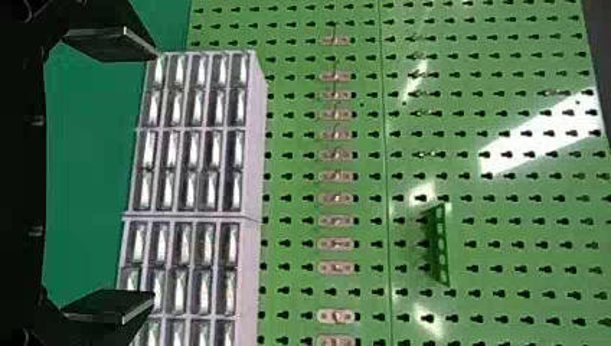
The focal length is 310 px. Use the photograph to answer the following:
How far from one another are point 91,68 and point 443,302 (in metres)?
0.770

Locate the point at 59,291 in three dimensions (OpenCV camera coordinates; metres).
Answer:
(-0.345, 0.162, 0.429)

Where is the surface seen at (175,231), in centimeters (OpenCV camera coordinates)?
(-23.3, 9.8, 54.8)

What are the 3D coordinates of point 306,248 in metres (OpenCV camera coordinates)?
(-0.002, 0.158, 0.677)

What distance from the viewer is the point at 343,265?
66.6 centimetres

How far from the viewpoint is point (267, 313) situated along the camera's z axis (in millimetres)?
655

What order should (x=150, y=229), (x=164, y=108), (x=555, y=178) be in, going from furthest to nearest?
(x=555, y=178) > (x=164, y=108) > (x=150, y=229)

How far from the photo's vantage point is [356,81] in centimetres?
75.5

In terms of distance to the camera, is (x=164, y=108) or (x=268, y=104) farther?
(x=268, y=104)

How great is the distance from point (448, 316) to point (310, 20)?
76.8cm

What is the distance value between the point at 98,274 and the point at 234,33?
62.7 centimetres

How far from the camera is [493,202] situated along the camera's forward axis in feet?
2.217

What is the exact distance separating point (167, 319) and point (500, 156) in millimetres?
750

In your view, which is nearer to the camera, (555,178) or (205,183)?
(205,183)

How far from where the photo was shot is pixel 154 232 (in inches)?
21.70

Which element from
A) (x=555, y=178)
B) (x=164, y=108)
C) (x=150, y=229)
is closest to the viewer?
(x=150, y=229)

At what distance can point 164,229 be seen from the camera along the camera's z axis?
1.801 feet

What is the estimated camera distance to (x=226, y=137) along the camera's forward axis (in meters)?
0.582

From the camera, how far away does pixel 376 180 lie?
700 millimetres

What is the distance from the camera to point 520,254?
651 millimetres

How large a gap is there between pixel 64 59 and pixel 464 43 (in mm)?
815

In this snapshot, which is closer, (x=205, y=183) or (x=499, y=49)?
(x=205, y=183)

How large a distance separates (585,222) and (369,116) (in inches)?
20.63
